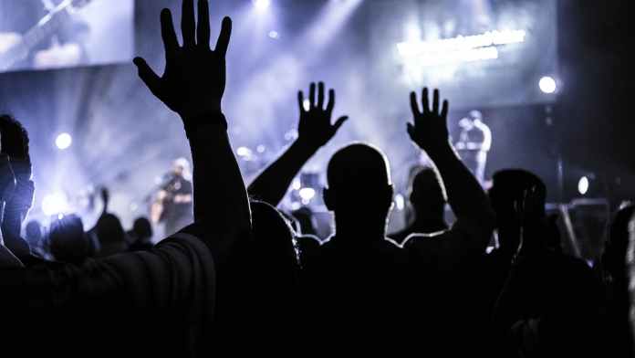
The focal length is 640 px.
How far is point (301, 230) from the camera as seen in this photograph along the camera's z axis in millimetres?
4012

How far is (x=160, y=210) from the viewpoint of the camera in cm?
1287

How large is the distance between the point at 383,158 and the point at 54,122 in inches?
635

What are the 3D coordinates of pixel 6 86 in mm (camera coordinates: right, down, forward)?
(-8019, -2390, 16453)

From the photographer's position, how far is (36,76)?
17016 millimetres

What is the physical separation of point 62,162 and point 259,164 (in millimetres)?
5449

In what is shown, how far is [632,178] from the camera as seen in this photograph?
980cm

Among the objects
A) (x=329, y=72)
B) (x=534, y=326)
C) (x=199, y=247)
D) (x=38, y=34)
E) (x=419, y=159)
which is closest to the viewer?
(x=199, y=247)

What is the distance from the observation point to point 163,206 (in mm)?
12484

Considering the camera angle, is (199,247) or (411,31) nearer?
(199,247)

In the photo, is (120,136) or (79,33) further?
(120,136)

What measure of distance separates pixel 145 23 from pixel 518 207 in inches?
569

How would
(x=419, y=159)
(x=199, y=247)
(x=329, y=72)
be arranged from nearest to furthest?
(x=199, y=247)
(x=419, y=159)
(x=329, y=72)

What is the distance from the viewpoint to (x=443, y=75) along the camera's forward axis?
15.1 meters

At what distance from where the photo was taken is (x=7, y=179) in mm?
1477

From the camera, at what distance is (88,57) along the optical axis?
11906 millimetres

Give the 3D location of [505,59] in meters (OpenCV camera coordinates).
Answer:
(4.37, -2.76, 14.77)

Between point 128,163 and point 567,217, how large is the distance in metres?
11.7

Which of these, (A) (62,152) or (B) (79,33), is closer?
(B) (79,33)

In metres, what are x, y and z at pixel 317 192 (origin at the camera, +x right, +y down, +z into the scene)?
(-0.01, 0.29, 14.05)

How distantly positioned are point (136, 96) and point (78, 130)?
1.75 metres

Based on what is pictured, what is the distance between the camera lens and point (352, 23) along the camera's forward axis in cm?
1598

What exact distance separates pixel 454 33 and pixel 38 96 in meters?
10.9
